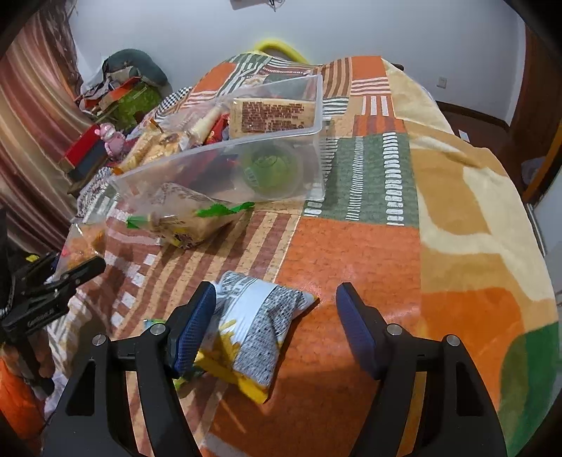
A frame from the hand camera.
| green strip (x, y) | (217, 210) |
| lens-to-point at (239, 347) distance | 9 cm |
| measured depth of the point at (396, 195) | 16 cm |
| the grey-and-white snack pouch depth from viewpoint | 10 cm |
